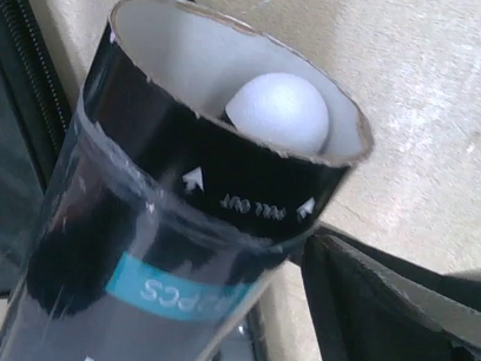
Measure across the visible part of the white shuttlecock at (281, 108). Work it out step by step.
Physical size ~ 2.4 cm
Edge pixels: (239, 90), (328, 129)
Size in pixels = sqrt((328 - 239)**2 + (129 - 90)**2) = 97 px
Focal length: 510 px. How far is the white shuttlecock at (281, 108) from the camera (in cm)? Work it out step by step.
Depth = focal length * physical size / size in pixels = 510 * 2.4 / 97 = 12.6 cm
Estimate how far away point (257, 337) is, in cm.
20.3
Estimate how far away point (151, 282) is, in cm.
11.0
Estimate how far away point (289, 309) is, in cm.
21.8
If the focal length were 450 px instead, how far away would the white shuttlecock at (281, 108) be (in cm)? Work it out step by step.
Depth = focal length * physical size / size in pixels = 450 * 2.4 / 97 = 11.1 cm
